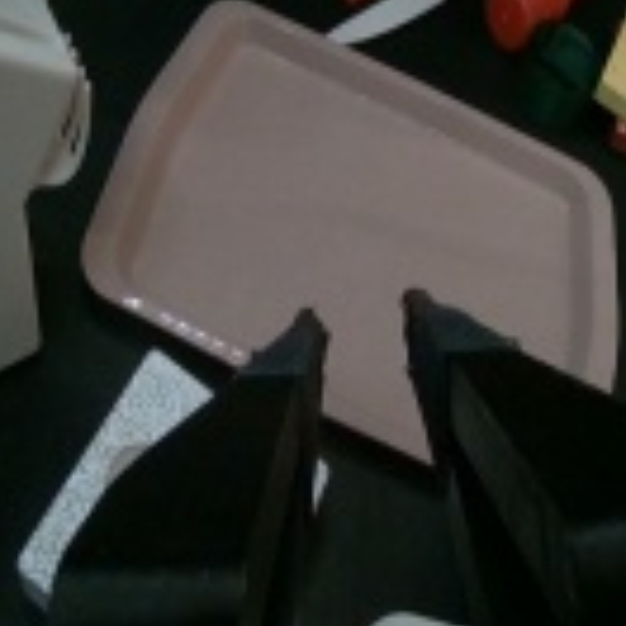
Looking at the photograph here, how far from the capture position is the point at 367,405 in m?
0.313

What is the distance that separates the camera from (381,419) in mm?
306

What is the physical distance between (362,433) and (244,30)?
0.176m

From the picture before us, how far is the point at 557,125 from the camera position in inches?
15.82

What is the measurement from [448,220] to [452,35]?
103 mm

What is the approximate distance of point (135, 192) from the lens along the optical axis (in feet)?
1.067

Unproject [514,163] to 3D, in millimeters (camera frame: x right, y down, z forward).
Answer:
(105, -58, 379)

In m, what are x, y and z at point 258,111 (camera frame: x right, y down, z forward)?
(-0.027, -0.076, 0.369)

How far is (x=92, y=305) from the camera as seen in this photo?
308 millimetres

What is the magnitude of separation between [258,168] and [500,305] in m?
0.124

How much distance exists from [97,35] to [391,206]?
16.4cm

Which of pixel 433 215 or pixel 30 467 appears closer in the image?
pixel 30 467

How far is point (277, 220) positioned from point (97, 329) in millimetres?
89

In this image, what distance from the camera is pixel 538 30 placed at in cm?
41.2

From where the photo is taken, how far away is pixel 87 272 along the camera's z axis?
30.6 cm

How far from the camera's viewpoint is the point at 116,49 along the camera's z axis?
1.233 feet

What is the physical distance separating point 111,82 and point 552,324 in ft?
0.758

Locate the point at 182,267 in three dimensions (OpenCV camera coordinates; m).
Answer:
(-0.056, -0.015, 0.324)

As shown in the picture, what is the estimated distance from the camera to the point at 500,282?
0.351m
